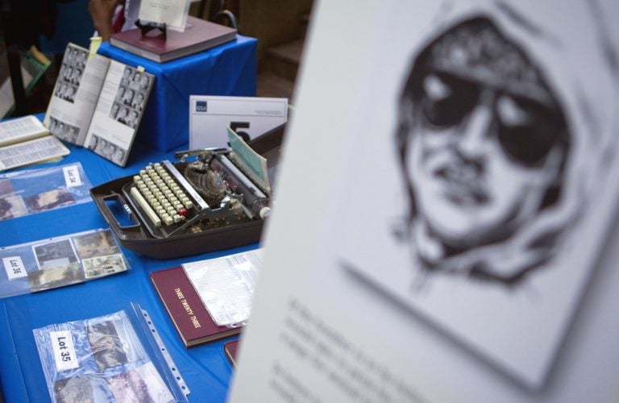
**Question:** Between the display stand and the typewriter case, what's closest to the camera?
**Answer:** The typewriter case is in front.

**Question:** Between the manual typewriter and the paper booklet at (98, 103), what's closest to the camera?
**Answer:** The manual typewriter is in front.

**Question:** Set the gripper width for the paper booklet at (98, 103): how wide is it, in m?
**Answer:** About 0.28 m, judging by the image.

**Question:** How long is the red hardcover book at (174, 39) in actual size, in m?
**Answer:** It's 0.27 m long.

